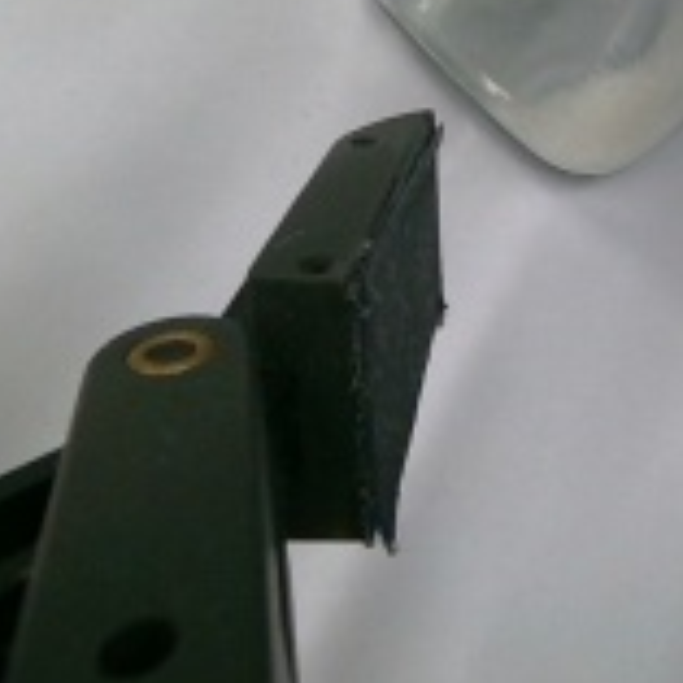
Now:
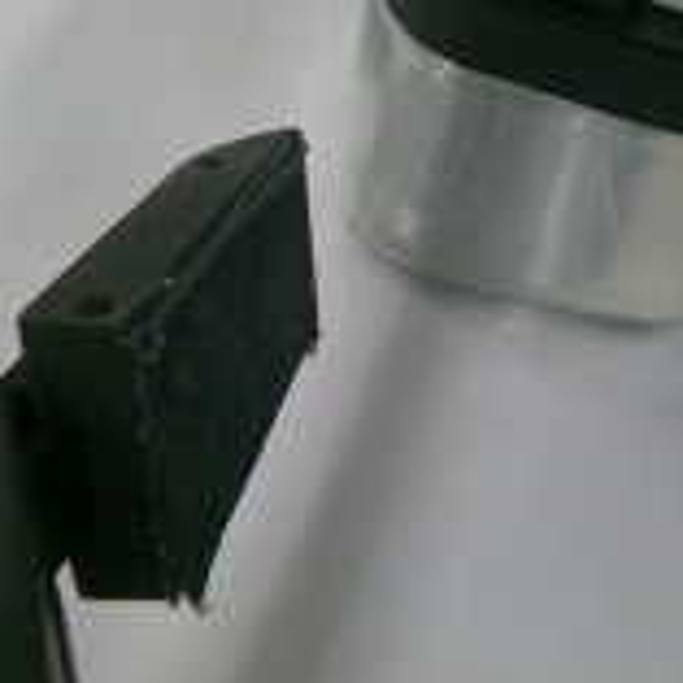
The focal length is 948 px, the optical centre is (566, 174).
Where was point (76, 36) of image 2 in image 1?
out of view
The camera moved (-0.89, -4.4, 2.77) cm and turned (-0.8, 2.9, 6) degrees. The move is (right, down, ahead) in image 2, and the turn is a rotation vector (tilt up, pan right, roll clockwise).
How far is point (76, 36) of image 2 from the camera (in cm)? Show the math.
In image 1: out of view, so can't triangulate
Depth ≈ 17.4 cm
